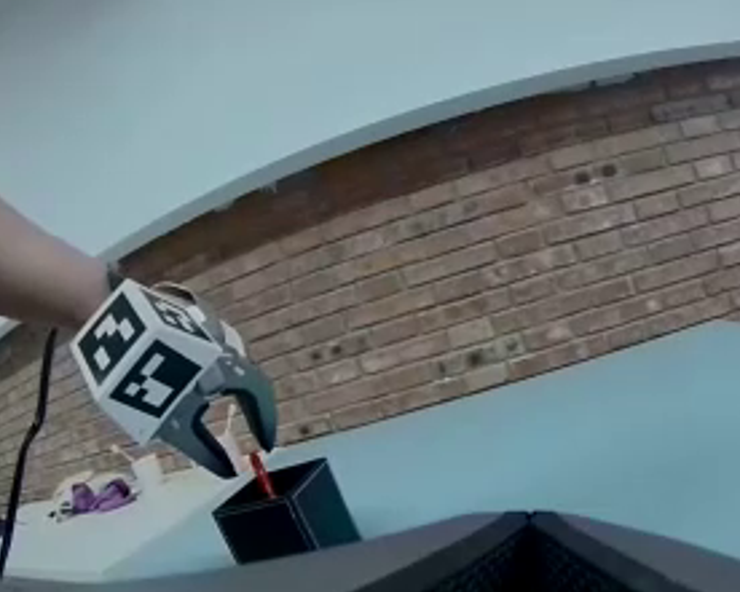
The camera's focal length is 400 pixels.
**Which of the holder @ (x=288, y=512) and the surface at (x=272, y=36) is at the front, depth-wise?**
the holder @ (x=288, y=512)

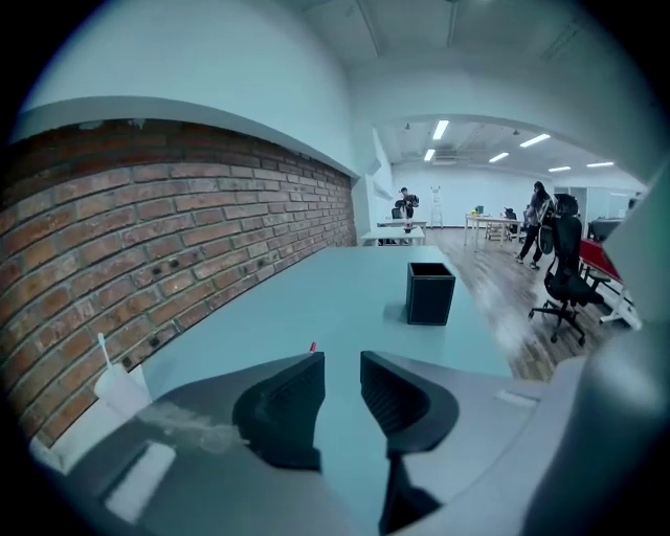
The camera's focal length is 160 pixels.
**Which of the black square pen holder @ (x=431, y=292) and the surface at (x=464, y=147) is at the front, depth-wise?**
the black square pen holder @ (x=431, y=292)

